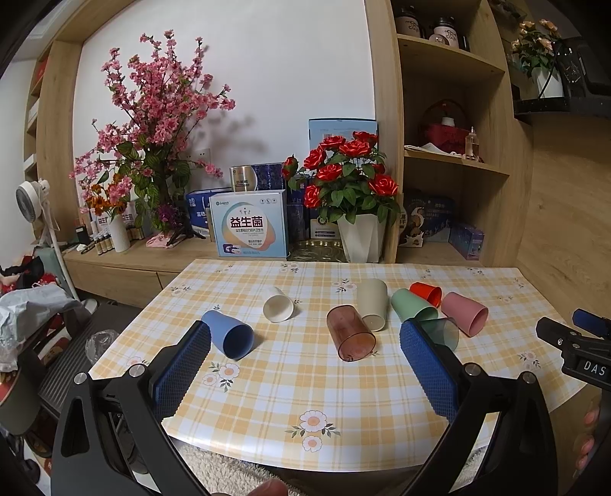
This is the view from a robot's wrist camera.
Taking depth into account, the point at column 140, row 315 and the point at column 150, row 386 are 0.584 m apart.
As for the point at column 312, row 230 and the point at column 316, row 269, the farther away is the point at column 312, row 230.
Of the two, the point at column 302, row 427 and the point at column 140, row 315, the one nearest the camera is the point at column 302, row 427.
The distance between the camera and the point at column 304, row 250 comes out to 0.903 m.
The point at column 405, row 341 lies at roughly 0.105 m from the camera.
